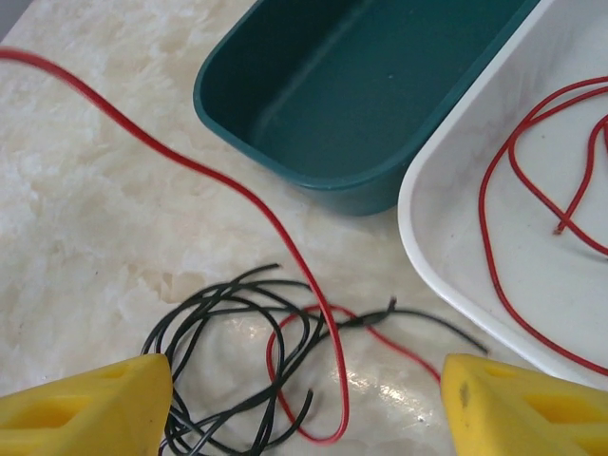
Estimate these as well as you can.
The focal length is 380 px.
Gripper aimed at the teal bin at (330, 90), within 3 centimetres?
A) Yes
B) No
B
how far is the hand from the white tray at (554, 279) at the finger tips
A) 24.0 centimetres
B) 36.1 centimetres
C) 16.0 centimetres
C
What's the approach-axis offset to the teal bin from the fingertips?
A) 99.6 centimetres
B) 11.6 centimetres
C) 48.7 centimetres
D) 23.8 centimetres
D
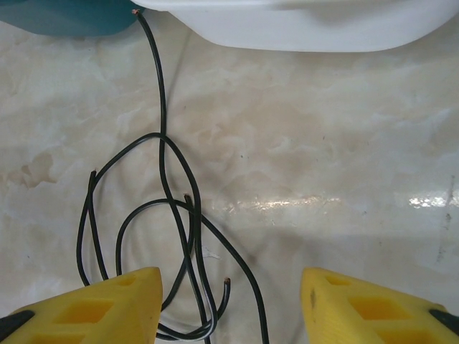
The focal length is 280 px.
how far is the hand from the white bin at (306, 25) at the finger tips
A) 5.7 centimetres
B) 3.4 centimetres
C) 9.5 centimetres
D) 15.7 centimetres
C
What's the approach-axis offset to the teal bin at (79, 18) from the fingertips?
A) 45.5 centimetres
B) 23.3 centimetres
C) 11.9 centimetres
C
